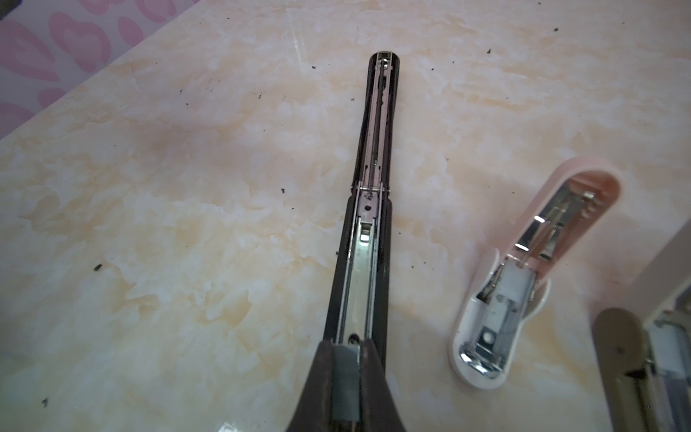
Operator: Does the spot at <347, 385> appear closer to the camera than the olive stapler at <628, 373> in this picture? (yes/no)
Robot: yes
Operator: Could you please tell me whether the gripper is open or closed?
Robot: The gripper is slightly open, with a gap between its fingertips.
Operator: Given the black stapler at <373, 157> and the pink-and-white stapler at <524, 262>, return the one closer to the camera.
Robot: pink-and-white stapler
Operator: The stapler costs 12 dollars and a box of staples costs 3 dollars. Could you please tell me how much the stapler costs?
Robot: The stapler costs 12 dollars.
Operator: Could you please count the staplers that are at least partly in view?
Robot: Three staplers
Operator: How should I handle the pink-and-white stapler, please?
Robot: Gently, keeping fingers clear of the staple slot
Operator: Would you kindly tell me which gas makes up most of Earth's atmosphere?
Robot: Nitrogen makes up most of Earth's atmosphere.
